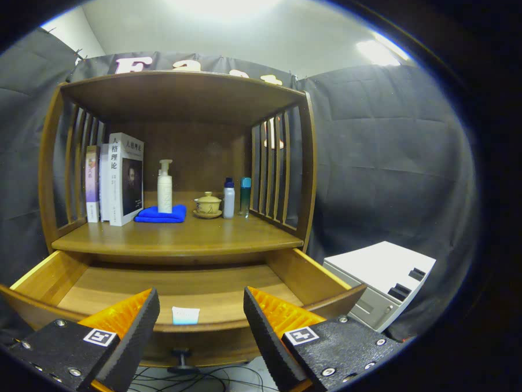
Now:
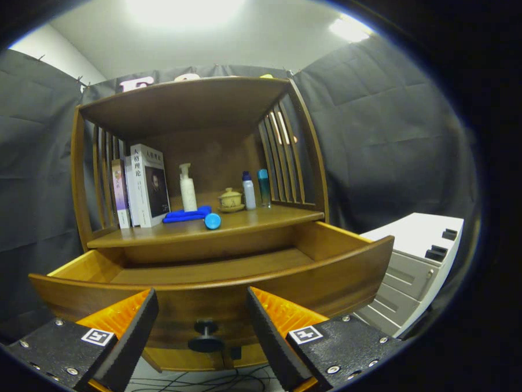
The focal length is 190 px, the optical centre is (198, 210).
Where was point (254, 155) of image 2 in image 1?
[240, 159]
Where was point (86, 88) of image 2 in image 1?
[81, 61]
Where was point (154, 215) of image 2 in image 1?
[125, 212]
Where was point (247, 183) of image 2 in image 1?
[229, 191]
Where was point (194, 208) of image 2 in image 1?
[169, 208]
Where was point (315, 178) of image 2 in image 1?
[304, 203]
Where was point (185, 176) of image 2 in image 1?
[164, 173]
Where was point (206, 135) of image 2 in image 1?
[195, 130]
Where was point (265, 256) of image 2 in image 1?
[235, 270]
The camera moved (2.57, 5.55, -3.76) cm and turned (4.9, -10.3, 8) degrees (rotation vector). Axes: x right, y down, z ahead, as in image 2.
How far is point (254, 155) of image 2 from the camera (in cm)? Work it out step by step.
In image 1: (240, 159)
Lens distortion: too large to triangulate
Depth ≈ 67.5 cm
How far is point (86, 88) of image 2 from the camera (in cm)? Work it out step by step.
In image 1: (81, 61)
Lens distortion: too large to triangulate
Depth ≈ 98.5 cm
